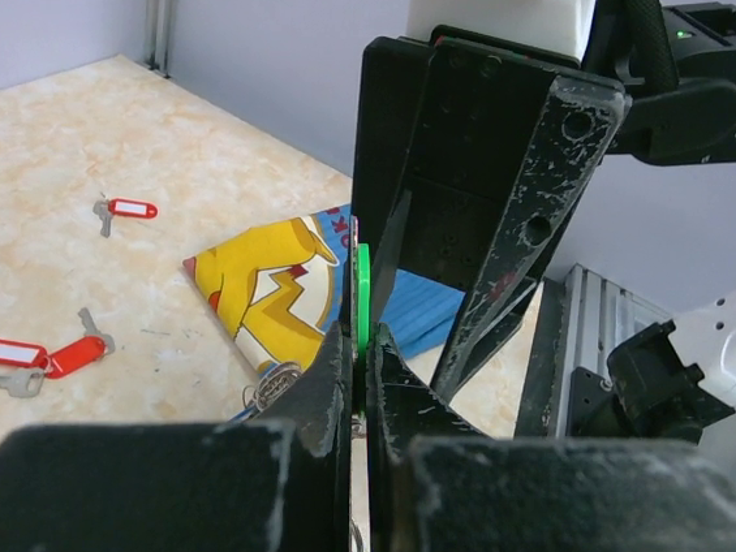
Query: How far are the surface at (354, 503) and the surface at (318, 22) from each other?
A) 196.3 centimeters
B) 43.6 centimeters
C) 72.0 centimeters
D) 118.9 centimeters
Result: C) 72.0 centimeters
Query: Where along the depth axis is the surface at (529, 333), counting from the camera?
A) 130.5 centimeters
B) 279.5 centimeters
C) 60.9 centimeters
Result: C) 60.9 centimeters
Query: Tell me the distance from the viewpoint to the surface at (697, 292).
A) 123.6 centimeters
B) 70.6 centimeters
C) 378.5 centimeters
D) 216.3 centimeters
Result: B) 70.6 centimeters
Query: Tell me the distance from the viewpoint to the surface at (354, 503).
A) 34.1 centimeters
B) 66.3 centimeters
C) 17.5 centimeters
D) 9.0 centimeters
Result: D) 9.0 centimeters
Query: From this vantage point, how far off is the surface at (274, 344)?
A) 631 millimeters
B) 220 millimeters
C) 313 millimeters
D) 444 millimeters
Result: D) 444 millimeters
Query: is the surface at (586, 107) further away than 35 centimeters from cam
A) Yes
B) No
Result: B) No
